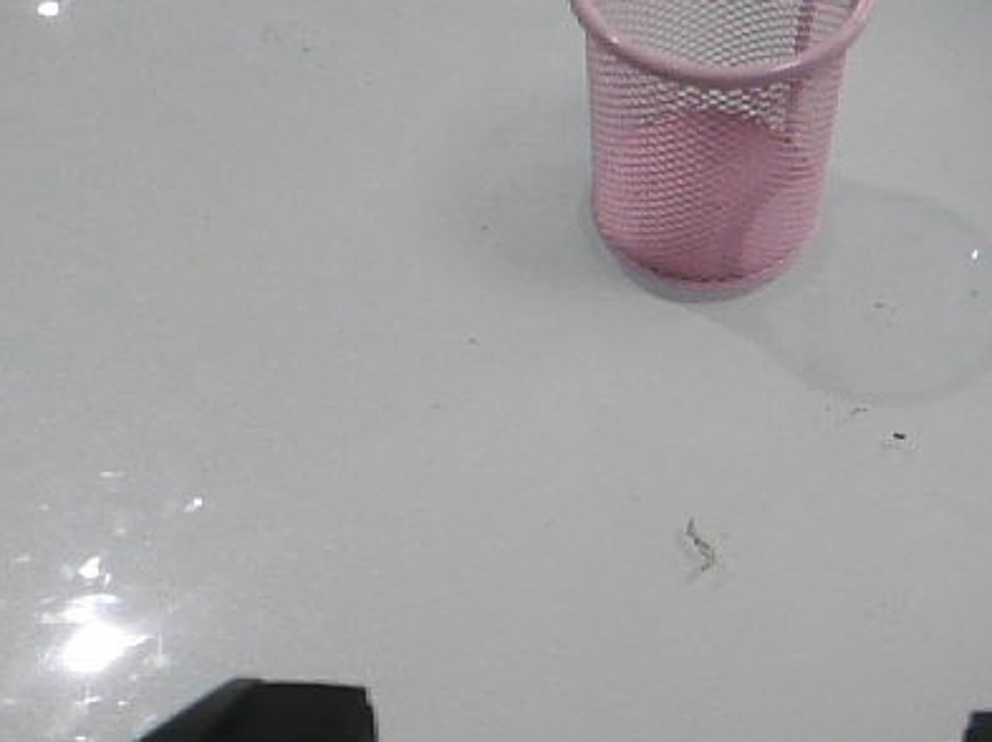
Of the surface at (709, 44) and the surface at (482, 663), the surface at (709, 44) is higher.
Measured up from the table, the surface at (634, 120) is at 7cm.
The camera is 33cm above the table.
